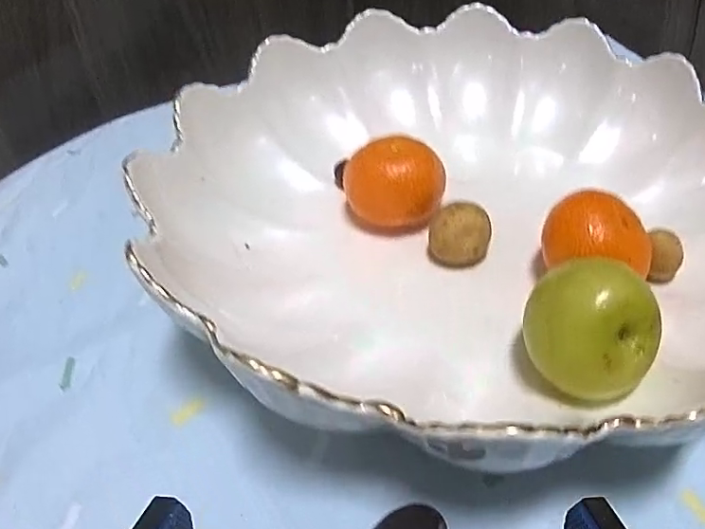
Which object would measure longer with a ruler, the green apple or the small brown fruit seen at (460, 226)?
green apple
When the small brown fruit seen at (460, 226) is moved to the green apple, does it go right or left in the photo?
right
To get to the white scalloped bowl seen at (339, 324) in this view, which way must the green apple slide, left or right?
left
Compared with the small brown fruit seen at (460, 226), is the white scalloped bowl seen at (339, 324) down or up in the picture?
down
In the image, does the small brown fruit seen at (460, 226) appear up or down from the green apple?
up
